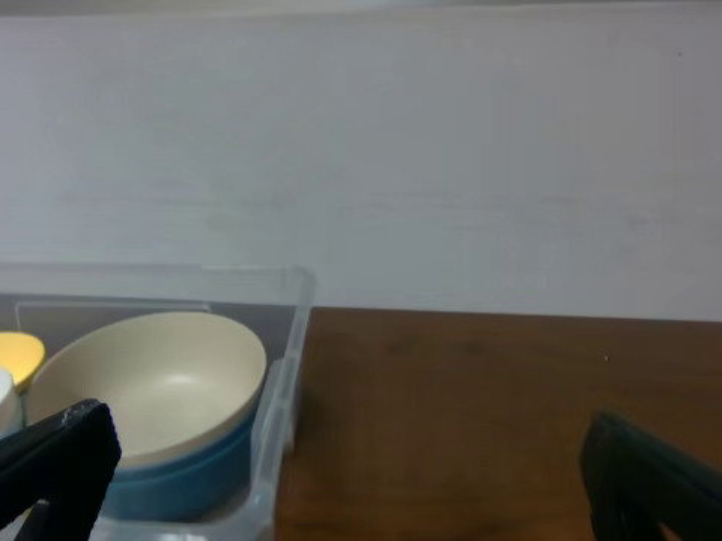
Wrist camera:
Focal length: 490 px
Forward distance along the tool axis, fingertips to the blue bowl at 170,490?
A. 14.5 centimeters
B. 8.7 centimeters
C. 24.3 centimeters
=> A
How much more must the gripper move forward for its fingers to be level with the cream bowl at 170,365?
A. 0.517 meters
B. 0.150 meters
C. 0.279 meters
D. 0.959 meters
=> C
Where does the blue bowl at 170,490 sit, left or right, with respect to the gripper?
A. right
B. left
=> B
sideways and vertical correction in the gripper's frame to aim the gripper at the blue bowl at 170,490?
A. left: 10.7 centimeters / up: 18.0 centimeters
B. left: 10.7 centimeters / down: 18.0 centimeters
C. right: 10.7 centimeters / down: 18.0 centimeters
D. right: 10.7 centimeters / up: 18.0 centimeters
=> B
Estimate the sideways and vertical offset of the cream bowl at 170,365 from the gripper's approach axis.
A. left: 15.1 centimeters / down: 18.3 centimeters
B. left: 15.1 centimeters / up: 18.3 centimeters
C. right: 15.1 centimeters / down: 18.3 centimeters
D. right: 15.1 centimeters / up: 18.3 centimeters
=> A
